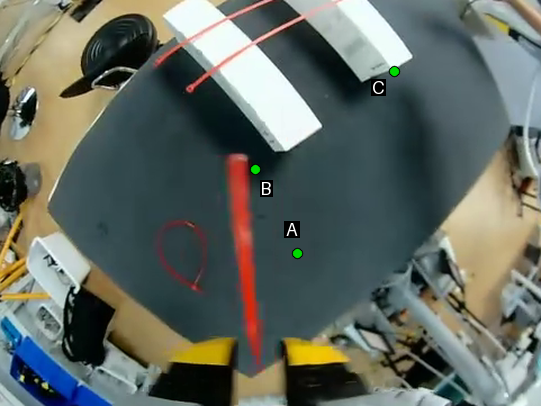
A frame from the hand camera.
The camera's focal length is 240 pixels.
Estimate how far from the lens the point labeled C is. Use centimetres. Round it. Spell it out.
Forty centimetres.
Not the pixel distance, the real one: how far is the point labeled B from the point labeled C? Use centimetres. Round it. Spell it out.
Thirty-six centimetres.
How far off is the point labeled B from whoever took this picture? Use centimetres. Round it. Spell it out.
Forty-one centimetres.
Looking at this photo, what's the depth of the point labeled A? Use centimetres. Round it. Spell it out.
Forty-six centimetres.
